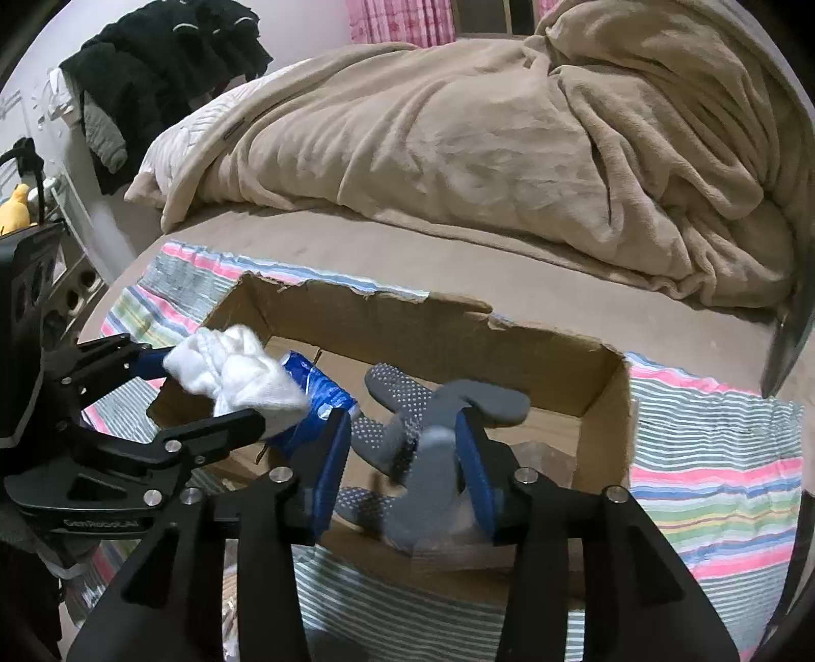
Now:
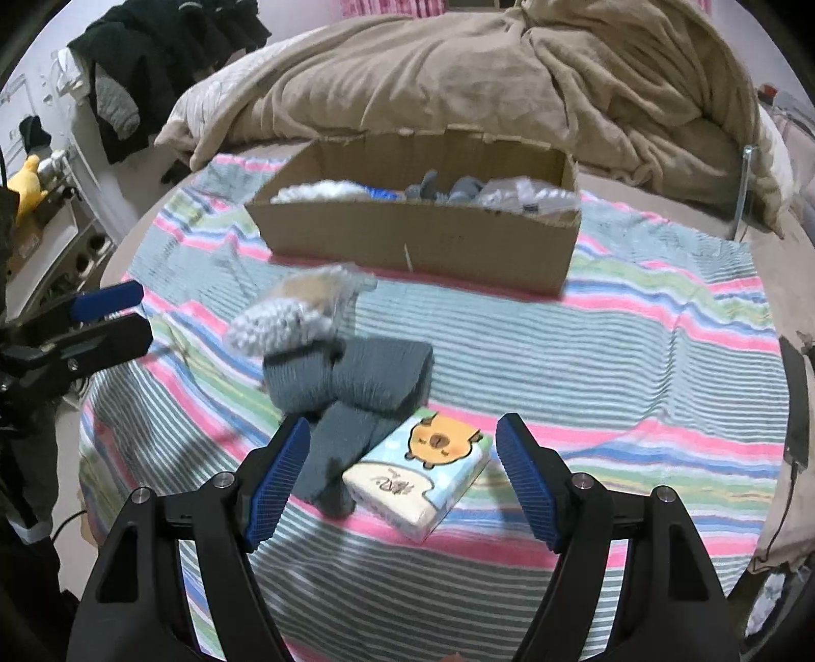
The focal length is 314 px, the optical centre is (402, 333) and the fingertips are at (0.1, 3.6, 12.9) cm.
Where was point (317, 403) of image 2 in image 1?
out of view
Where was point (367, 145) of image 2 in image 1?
[311, 295]
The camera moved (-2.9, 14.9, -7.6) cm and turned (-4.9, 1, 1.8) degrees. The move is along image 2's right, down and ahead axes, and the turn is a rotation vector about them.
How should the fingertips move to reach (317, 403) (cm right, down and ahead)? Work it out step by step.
In image 1: out of view, so can't triangulate
Estimated depth ≈ 16.7 cm
Right of the camera ≈ -4.7 cm
Down from the camera ≈ 3.9 cm
From the fingertips = (right, down, depth) − fingertips = (-4.7, 3.9, 16.7) − (0.1, 3.6, 12.9) = (-4.8, 0.3, 3.8) cm
Between the fingers? no
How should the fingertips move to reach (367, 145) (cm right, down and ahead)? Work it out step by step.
In image 1: (311, 295)
Lens distortion: too large to triangulate
Estimated depth ≈ 27.2 cm
Right of the camera ≈ -3.5 cm
Down from the camera ≈ -18.8 cm
From the fingertips = (right, down, depth) − fingertips = (-3.5, -18.8, 27.2) − (0.1, 3.6, 12.9) = (-3.6, -22.4, 14.3) cm
Between the fingers? no
